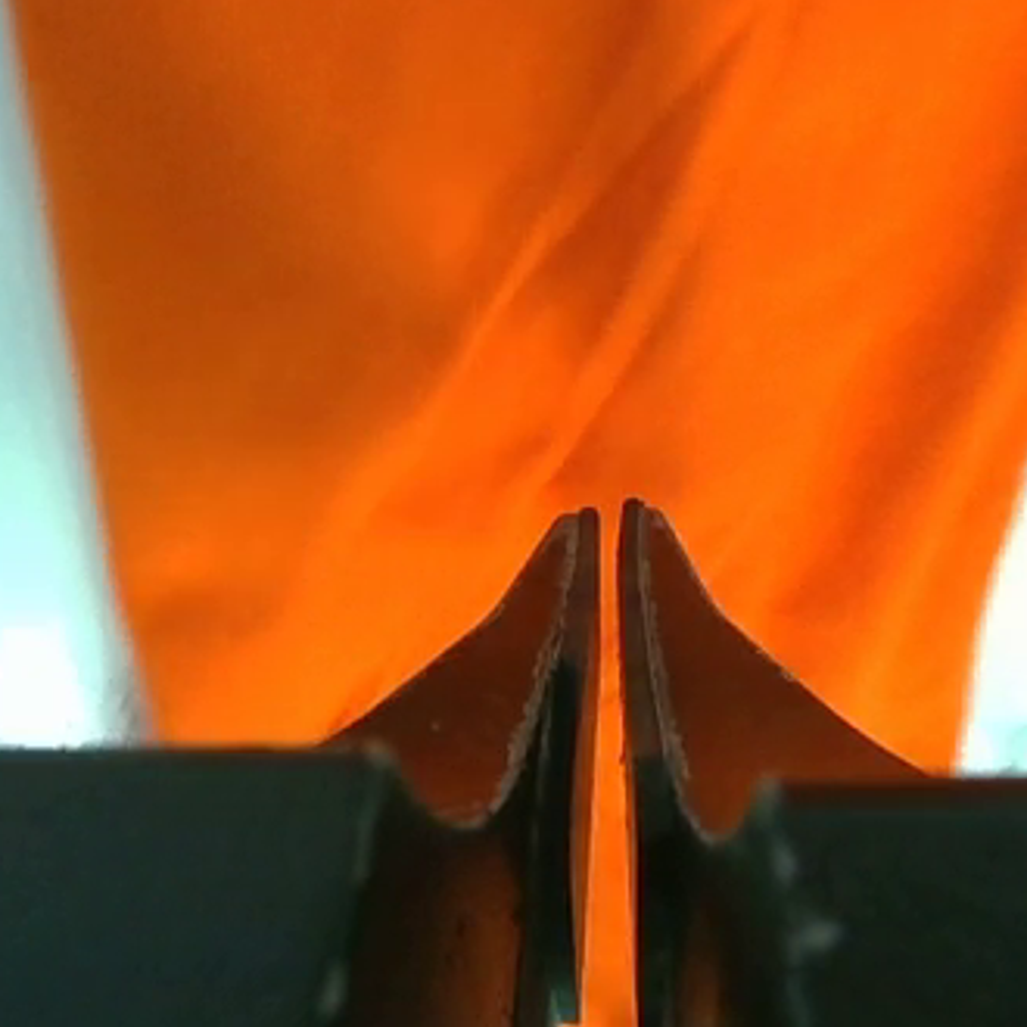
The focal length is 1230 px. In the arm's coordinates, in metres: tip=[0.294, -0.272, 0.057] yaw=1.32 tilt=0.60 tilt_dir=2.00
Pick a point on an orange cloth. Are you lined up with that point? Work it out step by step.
Orange cloth: pixel (589, 54)
Going straight down, the gripper lands at: (467, 377)
Offset right in the image ≈ 0.023 m
Offset up in the image ≈ 0.045 m
Image right, in the arm's axes = (cos(yaw), sin(yaw)) = (cos(1.32), sin(1.32)) = (0.248, 0.969)
Image up, in the arm's axes = (-sin(yaw), cos(yaw)) = (-0.969, 0.248)
Move = offset right · image right + offset up · image up = 0.023 · (0.248, 0.969) + 0.045 · (-0.969, 0.248) = (-0.038, 0.033) m
Goal = tip + move = (0.294, -0.272) + (-0.038, 0.033) = (0.256, -0.239) m
Distance to move = √((-0.038)² + 0.033²) = 0.050 m
Lined up (within 0.02 m)? 0.050 ≥ 0.02, so no
